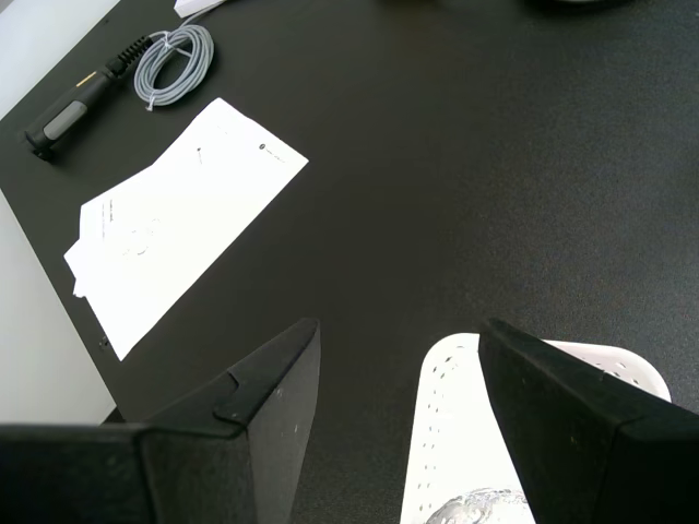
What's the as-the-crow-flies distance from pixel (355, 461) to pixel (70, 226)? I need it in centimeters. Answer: Around 50.9 centimetres.
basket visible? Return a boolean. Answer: True
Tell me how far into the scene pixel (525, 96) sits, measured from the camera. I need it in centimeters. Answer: Around 40.6 centimetres.
